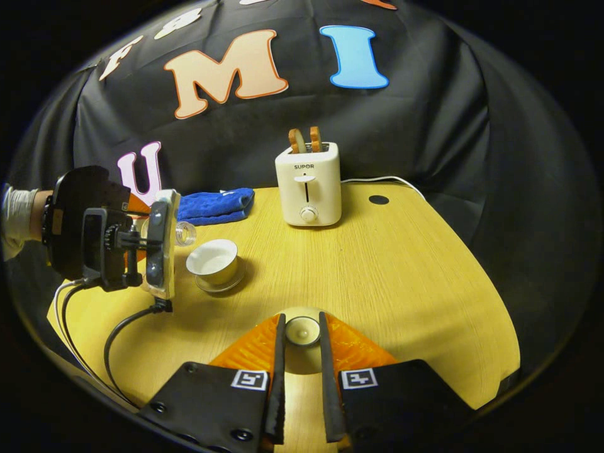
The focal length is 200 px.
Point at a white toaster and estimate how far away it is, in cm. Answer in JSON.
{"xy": [309, 183], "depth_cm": 36.4}
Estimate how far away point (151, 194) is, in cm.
63.8
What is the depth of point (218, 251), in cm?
32.5
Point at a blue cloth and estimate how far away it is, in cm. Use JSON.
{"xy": [209, 208], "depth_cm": 50.4}
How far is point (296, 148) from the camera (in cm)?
40.9
